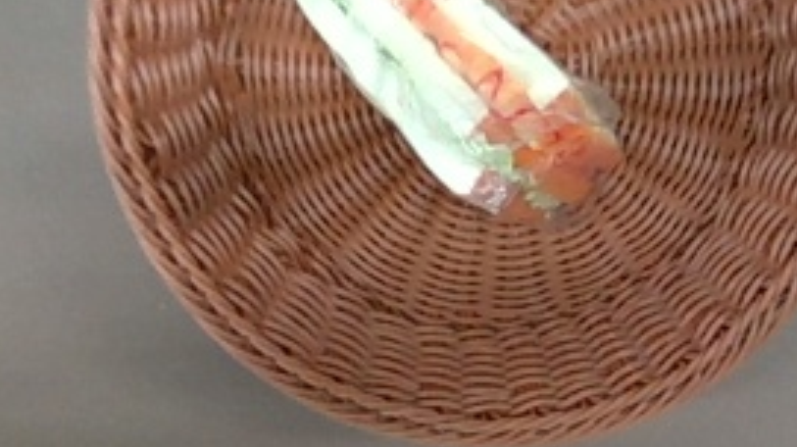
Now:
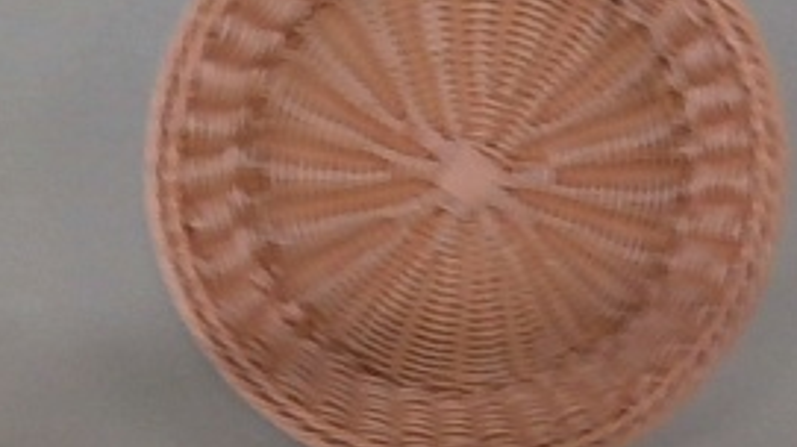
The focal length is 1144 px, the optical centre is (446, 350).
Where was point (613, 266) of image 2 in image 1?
[675, 177]
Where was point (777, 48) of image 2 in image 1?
out of view
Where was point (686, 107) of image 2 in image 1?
out of view
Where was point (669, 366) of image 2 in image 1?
[741, 305]
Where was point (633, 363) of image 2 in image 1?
[697, 298]
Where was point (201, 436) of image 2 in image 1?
[187, 380]
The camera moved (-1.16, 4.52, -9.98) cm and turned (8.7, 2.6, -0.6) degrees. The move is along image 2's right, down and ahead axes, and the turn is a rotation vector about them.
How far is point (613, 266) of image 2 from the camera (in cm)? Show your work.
Match in image 1: (675, 177)
Lens distortion: small
Without the rotation = (675, 177) rotated by (-8.7, -2.6, 0.6) degrees = (620, 355)
Parallax in y = 355 - 266 = 89 px
Pixels from centre = 355 - 350 = 5 px
Depth = (focal length × move down - pixels from centre × move ahead) / parallax = (1144 × 4.52 - 5 × (-9.98)) / 89 = (5170.88 - (-49.9)) / 89 = 5220.78 / 89 = 58.7 cm
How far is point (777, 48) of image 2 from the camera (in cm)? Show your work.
Match in image 1: out of view, so can't triangulate
Depth ≈ 57.0 cm
